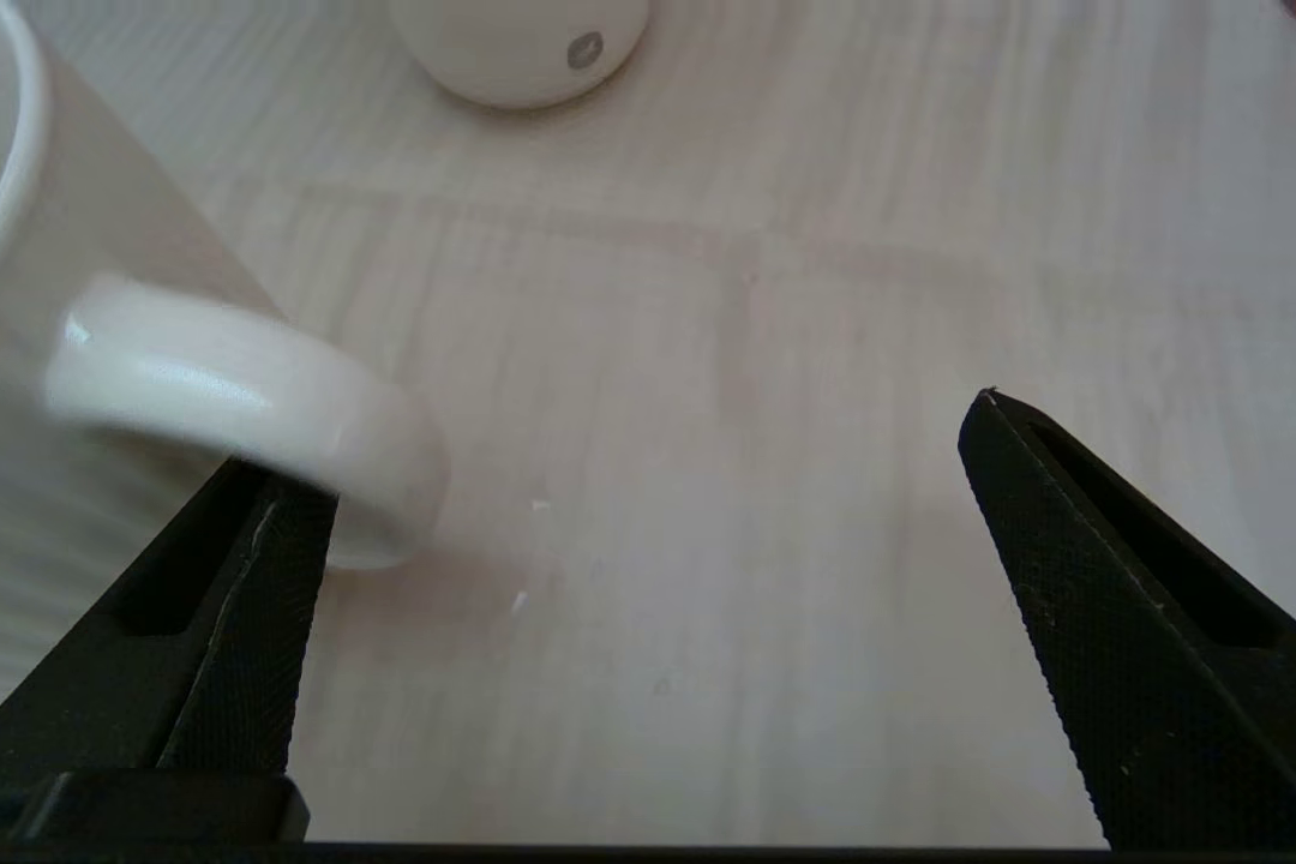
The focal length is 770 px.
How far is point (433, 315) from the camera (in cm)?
18.1
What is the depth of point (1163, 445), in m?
0.15
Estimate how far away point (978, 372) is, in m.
0.16
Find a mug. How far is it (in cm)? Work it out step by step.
Location: (513, 52)
Opposite edges: (413, 54), (628, 54)
Span in pixels = 628 − 413 = 215 px
True span ≈ 5.5 cm
Distance = focal length × true span / span in pixels = 770 × 5.5 / 215 = 19.7 cm
